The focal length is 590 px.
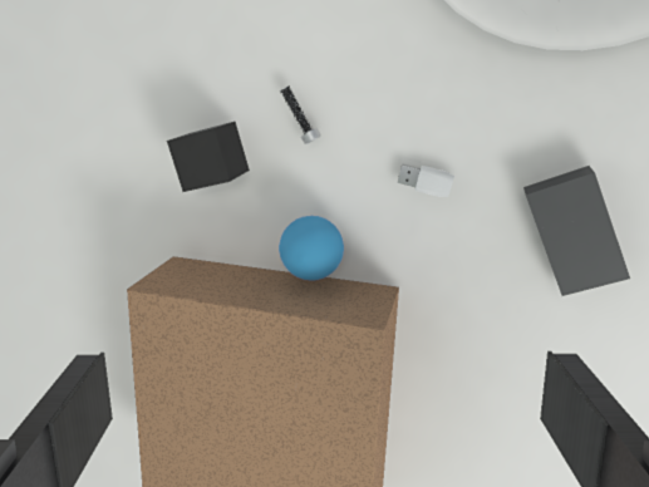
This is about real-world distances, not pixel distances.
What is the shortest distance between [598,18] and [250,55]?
0.668 feet

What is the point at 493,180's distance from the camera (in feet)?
1.200

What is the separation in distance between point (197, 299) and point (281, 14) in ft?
0.616

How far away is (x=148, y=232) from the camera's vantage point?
17.37 inches

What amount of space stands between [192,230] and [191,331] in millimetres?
85

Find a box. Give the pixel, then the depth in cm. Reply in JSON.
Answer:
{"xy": [262, 393], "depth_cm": 38.2}

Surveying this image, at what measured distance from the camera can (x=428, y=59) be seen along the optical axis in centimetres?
35.2

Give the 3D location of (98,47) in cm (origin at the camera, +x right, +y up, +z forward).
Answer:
(-15.8, 13.8, 40.2)

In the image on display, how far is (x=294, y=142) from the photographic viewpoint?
390 millimetres

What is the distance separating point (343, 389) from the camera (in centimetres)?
36.6

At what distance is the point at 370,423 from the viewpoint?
36.9cm

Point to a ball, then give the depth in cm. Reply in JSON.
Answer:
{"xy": [311, 247], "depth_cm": 36.6}

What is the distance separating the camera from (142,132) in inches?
16.34

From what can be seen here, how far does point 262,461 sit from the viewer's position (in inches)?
15.75

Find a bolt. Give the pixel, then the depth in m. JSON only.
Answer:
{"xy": [300, 116], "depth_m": 0.374}

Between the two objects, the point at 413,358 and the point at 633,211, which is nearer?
the point at 633,211

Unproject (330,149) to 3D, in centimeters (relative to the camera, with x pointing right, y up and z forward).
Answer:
(0.4, 6.2, 38.5)

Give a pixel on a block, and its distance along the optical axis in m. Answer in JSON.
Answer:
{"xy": [576, 231], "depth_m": 0.344}

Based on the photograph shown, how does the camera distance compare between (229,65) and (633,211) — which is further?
(229,65)

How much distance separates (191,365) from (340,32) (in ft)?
0.772

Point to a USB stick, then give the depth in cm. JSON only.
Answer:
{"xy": [426, 180], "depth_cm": 36.7}

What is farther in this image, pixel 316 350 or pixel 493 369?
pixel 493 369
